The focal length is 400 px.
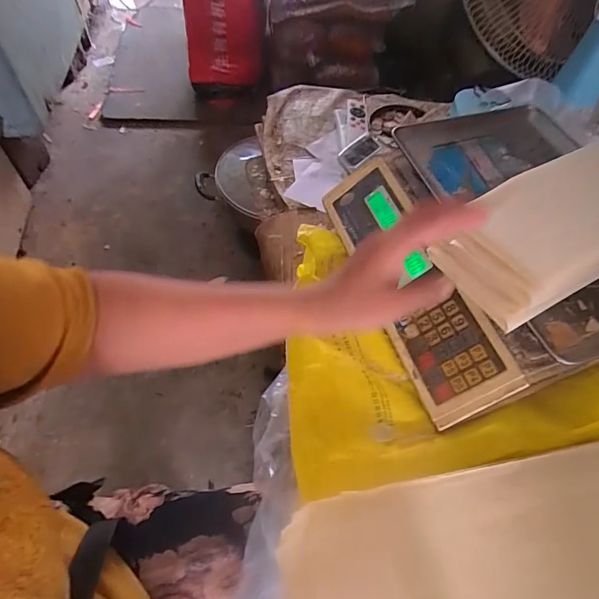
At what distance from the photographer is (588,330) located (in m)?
0.362

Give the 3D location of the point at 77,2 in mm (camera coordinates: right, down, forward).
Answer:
(-769, -1031, 1448)

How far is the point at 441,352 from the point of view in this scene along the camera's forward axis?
15.95 inches

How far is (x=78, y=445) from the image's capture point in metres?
0.856

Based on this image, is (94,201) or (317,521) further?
(94,201)

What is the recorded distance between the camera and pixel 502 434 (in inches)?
15.35

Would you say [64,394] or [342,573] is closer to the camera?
[342,573]

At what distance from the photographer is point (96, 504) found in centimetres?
45.7

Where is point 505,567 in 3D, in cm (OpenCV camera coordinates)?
(17.0, 22.0, 32.5)

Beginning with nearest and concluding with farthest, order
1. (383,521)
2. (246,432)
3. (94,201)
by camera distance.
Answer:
(383,521) < (246,432) < (94,201)

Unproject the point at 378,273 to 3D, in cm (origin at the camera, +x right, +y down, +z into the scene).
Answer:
(5.6, -1.8, 28.3)

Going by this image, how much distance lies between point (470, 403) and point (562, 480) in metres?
0.104

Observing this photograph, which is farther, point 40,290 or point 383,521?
point 383,521

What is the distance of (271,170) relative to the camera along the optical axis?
70.1 cm

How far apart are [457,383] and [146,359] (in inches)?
11.25

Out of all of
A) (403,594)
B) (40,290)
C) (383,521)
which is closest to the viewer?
(40,290)

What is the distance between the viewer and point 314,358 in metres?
0.413

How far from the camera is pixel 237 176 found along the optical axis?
102.4 cm

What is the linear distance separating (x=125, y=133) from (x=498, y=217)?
1.446 m

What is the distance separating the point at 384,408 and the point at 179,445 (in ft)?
2.030

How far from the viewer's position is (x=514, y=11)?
0.590 meters

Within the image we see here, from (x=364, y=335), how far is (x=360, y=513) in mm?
181

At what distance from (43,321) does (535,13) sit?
29.40 inches
